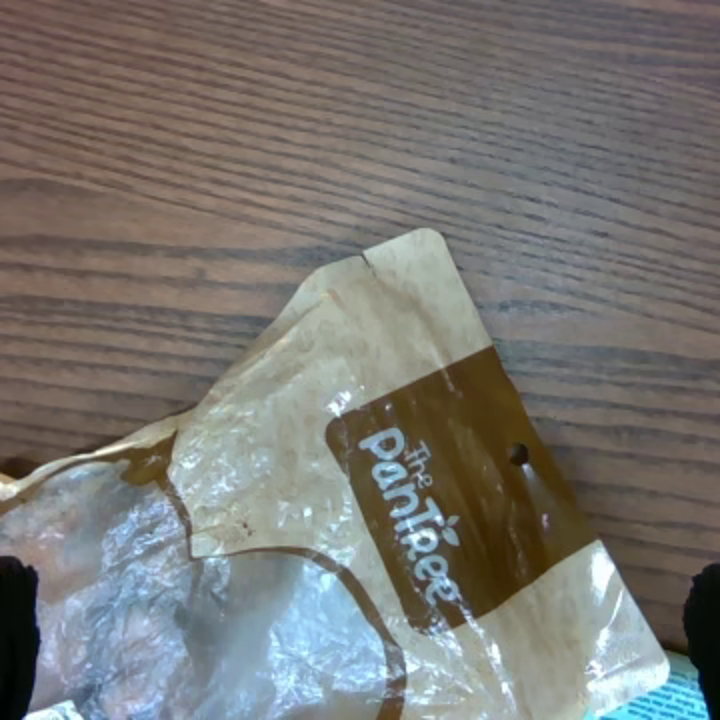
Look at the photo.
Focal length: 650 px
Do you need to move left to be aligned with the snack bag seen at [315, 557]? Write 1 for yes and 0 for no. 1
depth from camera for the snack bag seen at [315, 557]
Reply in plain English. Estimated at 195mm.
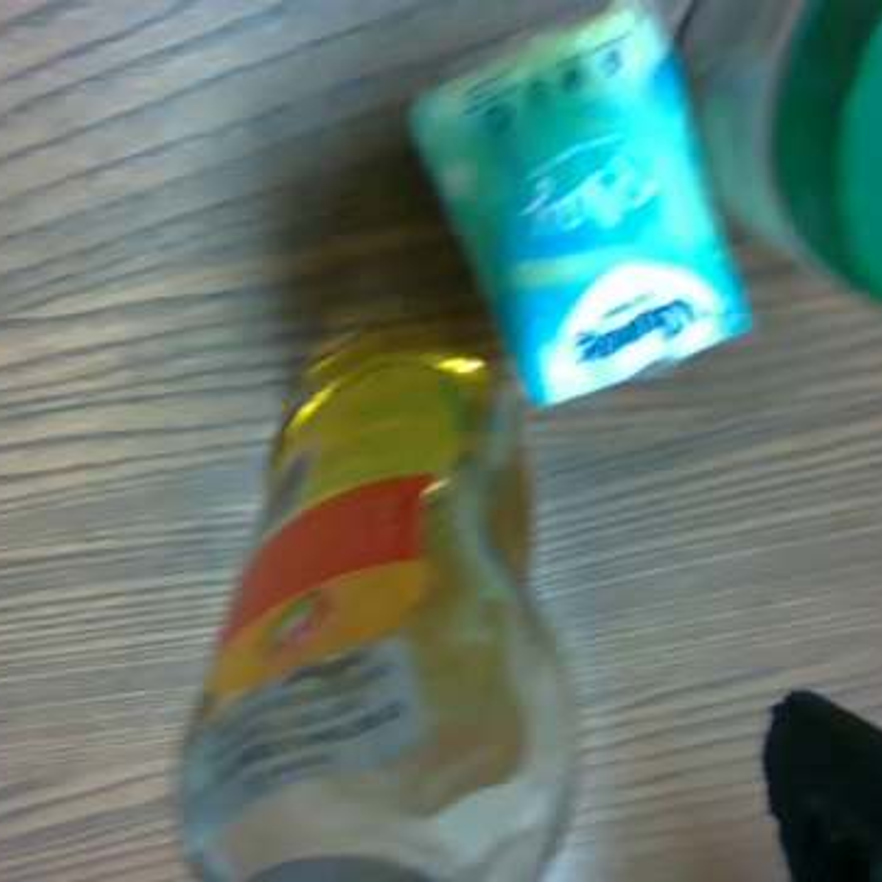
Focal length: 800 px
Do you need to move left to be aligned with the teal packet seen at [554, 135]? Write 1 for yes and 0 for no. 0
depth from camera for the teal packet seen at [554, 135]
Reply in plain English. Estimated at 157mm.
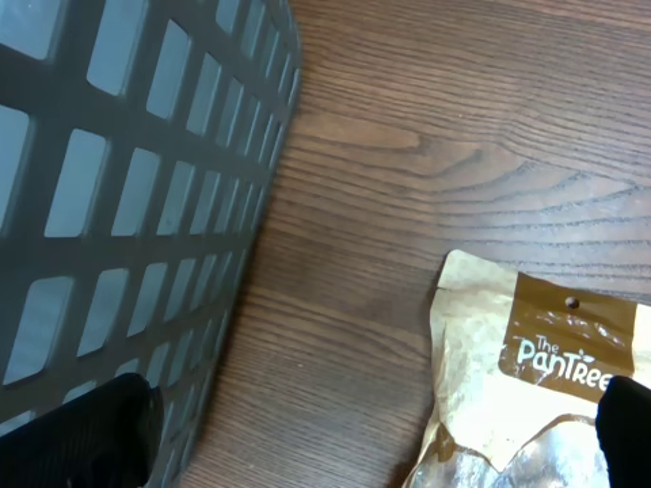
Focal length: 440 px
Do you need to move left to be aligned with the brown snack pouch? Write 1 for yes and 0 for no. 0
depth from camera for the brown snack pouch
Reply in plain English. Estimated at 245mm.
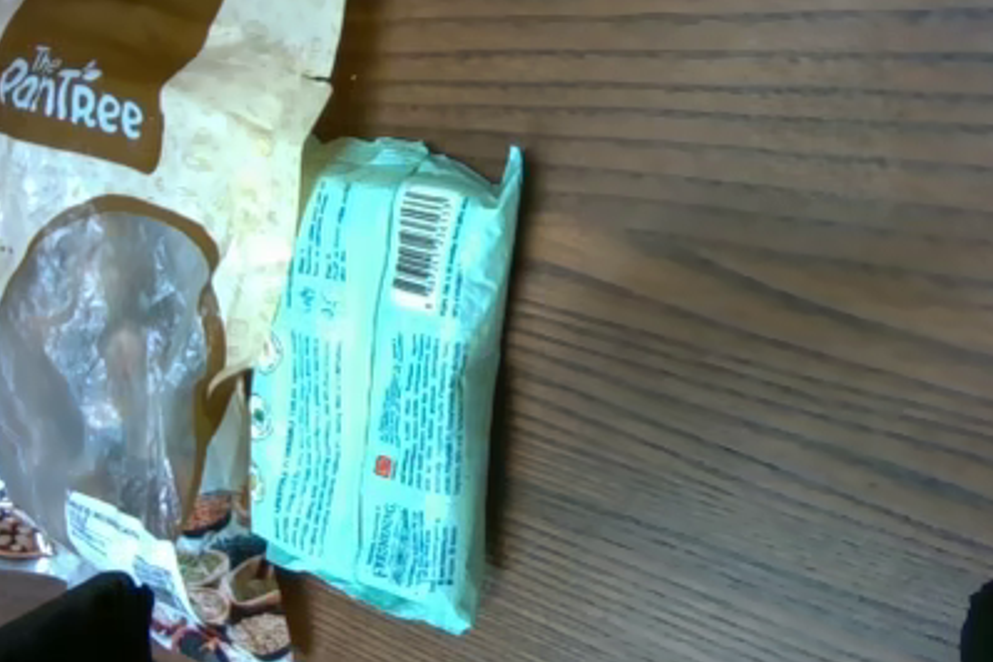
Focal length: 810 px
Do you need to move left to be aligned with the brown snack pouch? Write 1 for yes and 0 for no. 1
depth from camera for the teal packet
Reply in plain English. Estimated at 206mm.
